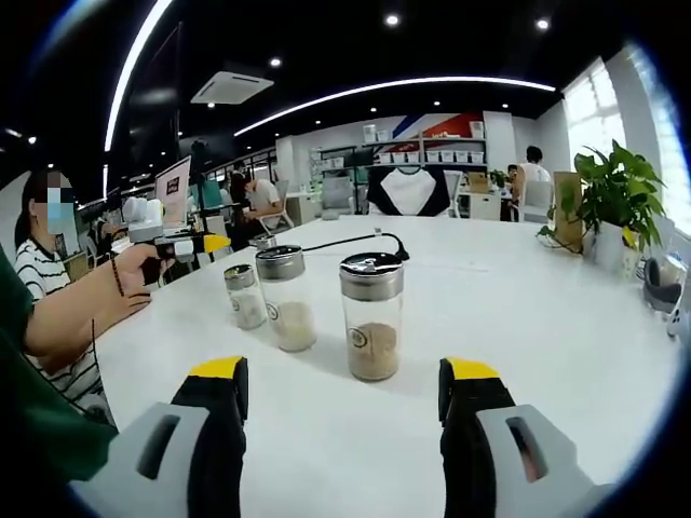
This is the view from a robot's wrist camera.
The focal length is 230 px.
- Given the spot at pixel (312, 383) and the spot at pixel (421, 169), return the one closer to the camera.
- That would be the spot at pixel (312, 383).
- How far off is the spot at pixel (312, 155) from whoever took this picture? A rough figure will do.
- Around 5.49 m.
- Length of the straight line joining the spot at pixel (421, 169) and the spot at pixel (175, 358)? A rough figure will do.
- That's roughly 1.35 m.
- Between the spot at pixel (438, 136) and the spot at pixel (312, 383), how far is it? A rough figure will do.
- That's roughly 5.27 m.
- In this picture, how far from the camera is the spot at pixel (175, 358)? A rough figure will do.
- Around 0.23 m.
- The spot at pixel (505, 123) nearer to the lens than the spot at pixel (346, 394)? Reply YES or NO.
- NO
